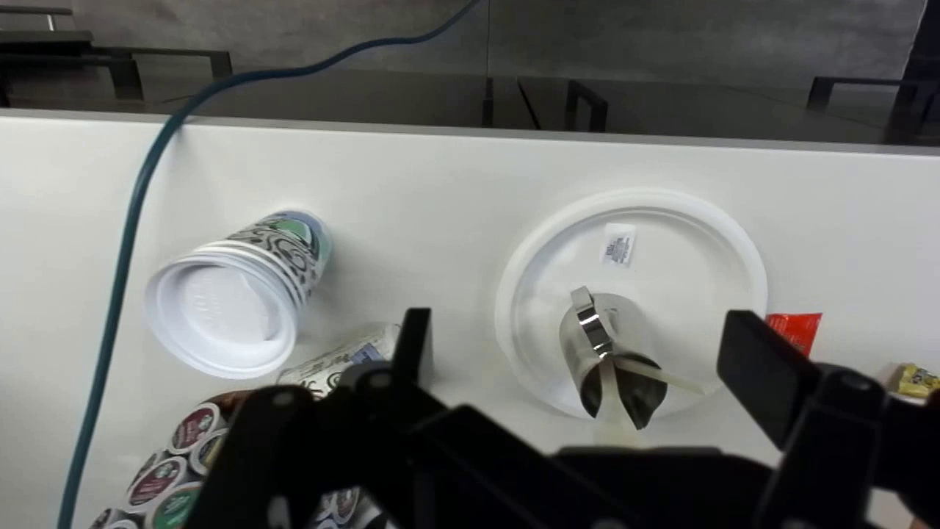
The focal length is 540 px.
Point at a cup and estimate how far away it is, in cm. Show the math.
Pixel: (230, 292)
Edge pixels: (221, 239), (278, 366)
Size in pixels = sqrt((278 - 221)**2 + (366 - 239)**2) = 139 px
Real size ~ 8.8 cm
Distance = focal length * real size / size in pixels = 540 * 8.8 / 139 = 34.2 cm
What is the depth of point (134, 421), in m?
0.548
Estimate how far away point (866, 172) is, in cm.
42.1
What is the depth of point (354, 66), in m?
1.193
